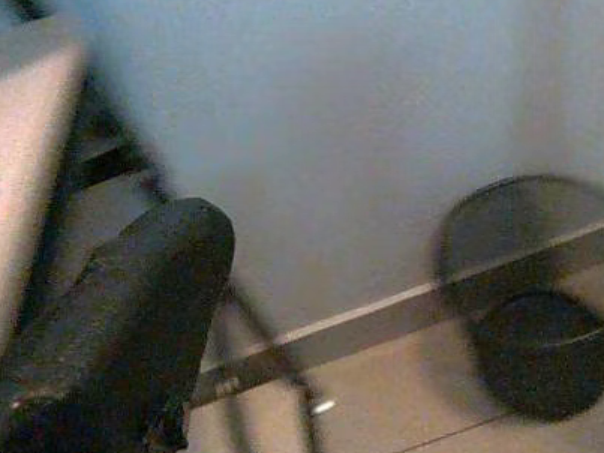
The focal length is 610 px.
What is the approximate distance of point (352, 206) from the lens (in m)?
0.78

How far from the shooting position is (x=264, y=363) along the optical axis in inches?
36.50

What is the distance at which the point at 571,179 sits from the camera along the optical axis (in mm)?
775

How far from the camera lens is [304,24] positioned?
593 mm

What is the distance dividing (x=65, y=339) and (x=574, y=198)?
2.714 feet

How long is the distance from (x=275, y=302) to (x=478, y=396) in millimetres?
325

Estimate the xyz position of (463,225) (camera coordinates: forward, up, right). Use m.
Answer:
(0.812, 0.000, 0.219)

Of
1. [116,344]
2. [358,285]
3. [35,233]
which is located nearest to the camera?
[116,344]

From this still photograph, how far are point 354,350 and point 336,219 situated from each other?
0.28 m

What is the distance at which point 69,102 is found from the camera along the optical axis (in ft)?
1.29

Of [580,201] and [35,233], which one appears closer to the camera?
[35,233]

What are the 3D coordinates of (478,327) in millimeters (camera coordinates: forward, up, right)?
(752, -127, 221)

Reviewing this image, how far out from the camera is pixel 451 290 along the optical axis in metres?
0.82

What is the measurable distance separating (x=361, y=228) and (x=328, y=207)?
62 mm

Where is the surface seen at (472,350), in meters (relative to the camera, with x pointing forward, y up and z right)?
(0.842, -0.172, 0.238)

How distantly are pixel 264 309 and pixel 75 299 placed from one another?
0.82 m

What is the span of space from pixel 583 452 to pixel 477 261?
0.29 m

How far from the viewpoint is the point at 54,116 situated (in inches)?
14.91

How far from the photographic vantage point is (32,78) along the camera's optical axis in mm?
416

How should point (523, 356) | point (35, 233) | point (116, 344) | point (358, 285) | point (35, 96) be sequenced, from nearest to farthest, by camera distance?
point (116, 344) < point (35, 233) < point (35, 96) < point (523, 356) < point (358, 285)

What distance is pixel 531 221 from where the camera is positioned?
0.83 meters

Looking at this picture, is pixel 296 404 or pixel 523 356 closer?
pixel 523 356

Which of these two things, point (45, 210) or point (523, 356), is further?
point (523, 356)
